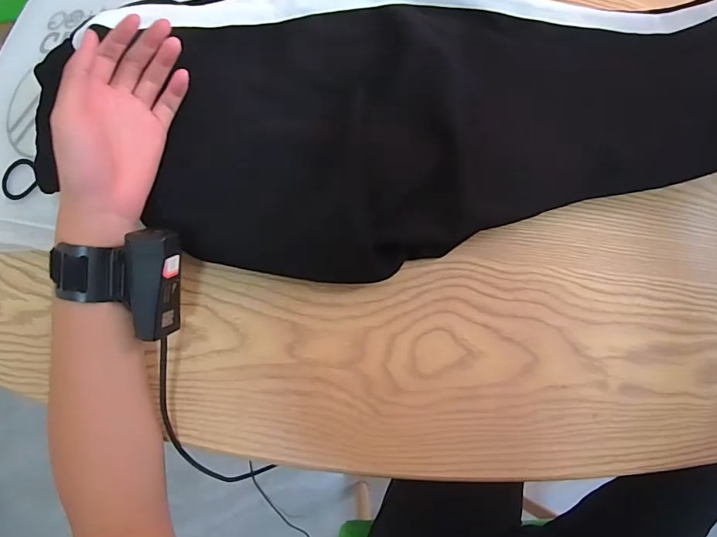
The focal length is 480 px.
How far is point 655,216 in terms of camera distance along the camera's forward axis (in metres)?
0.363

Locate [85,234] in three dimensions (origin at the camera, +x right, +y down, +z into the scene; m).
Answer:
(-0.172, -0.017, 0.263)

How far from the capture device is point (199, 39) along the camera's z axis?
362 mm

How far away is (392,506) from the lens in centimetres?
52.2

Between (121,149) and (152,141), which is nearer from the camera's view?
(121,149)

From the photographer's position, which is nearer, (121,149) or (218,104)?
(121,149)

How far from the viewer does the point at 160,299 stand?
0.908 ft

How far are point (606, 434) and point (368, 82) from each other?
338 mm

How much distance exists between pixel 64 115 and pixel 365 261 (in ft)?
0.727

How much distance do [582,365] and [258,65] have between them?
1.145ft

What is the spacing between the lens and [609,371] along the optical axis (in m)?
0.339

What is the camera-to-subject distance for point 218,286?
1.132 ft

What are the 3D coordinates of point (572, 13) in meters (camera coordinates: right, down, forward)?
(0.208, -0.251, 0.386)

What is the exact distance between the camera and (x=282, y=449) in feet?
1.077

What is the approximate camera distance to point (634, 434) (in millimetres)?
329

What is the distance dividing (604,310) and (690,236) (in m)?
0.123

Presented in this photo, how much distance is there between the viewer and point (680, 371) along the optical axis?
33.7cm

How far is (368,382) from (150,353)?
0.159 metres

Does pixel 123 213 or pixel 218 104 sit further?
pixel 218 104

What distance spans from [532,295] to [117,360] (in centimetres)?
30.3

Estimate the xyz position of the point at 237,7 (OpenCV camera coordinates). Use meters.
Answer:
(-0.114, -0.230, 0.370)
